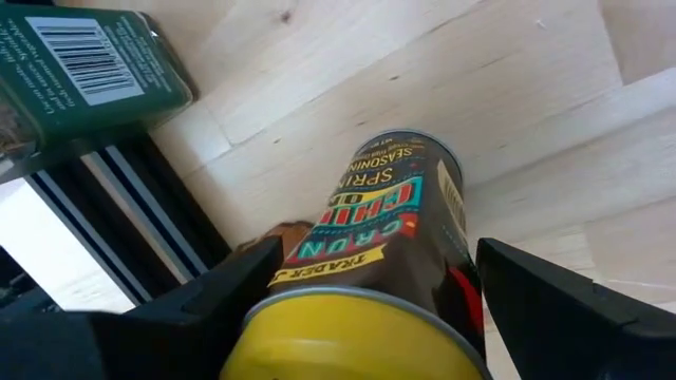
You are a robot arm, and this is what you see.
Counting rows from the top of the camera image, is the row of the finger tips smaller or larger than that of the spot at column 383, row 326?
Smaller.
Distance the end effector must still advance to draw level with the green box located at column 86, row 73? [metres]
Roughly 0.02 m.
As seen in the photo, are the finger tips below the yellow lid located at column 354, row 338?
Nope.
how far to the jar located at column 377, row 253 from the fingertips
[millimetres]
approx 41 mm
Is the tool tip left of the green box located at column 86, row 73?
Nope
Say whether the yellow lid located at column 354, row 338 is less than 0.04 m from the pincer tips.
Nope
